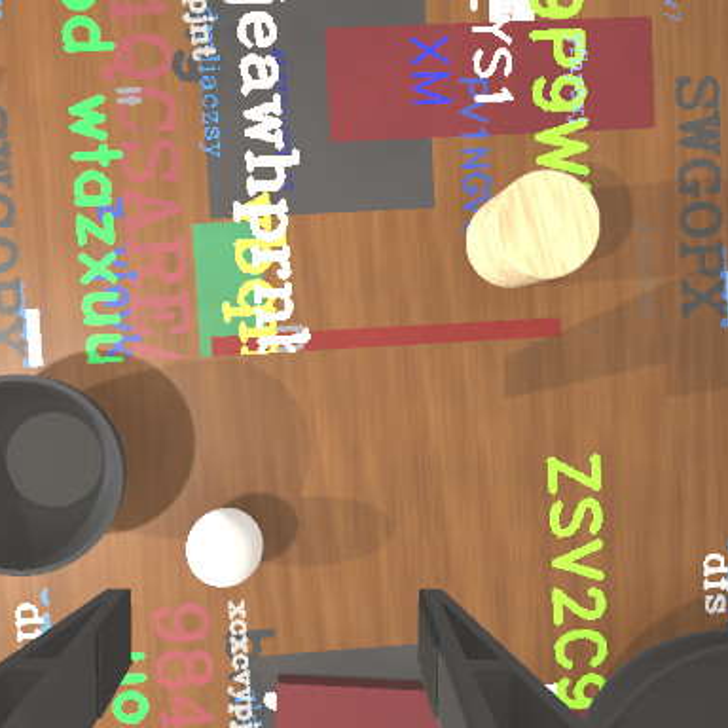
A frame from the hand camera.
Query: Which horizontal and vertical shift centers the end effector on the cylinder @ [533, 230]? I need it in inches. Roughly is fine. Don't use digits.
Result: right four inches, then up four inches
Query: To line the tool tip up with the point at [349, 330], do you move up or down in the image?
Result: up
Query: Is the fingertip distance to the ball @ [224, 546] shorter than 3 inches?
Result: nope
Query: How long is a straight line from the fingertips to the bowl @ [19, 474]? I need it in inches. Roughly is fine. Don't use digits.
Result: nine inches
